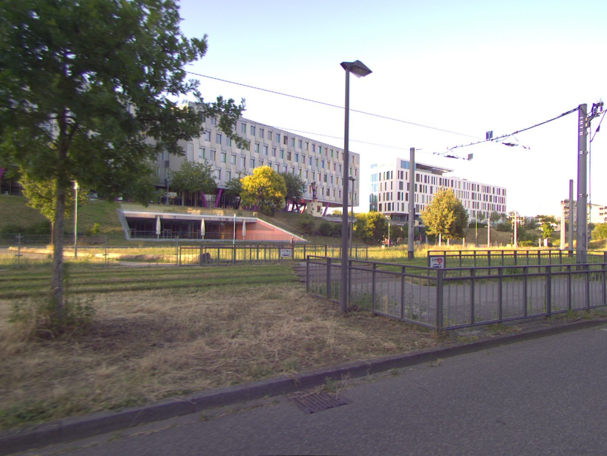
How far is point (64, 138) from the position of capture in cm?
476

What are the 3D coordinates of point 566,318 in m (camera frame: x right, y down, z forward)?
(4.69, 1.55, 6.64)

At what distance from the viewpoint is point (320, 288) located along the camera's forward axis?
8.23 meters

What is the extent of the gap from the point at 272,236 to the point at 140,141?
62973 mm

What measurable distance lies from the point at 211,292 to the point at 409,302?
421 cm

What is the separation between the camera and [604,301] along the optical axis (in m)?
7.72

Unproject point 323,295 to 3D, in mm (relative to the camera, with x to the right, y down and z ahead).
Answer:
(403, 1355, 7817)

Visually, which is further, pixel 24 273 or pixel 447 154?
pixel 447 154

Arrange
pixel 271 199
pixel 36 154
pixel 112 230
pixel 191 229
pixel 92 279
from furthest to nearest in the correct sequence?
1. pixel 271 199
2. pixel 191 229
3. pixel 112 230
4. pixel 92 279
5. pixel 36 154

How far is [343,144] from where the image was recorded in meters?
6.90

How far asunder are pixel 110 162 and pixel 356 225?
6771cm

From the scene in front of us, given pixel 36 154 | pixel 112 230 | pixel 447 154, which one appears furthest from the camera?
pixel 112 230

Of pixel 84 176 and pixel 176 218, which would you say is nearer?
pixel 84 176

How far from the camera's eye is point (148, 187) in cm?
623

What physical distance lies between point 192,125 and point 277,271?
285 inches

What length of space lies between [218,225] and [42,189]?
36323mm

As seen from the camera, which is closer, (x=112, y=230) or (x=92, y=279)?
(x=92, y=279)

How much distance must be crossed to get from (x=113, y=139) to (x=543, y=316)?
723 centimetres

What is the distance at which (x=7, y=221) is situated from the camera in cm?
4088

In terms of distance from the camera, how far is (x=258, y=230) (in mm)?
68376

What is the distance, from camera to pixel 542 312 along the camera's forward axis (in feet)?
21.9

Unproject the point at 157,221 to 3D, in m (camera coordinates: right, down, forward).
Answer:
(-21.45, -0.88, 54.85)

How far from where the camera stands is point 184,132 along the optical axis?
5184 millimetres
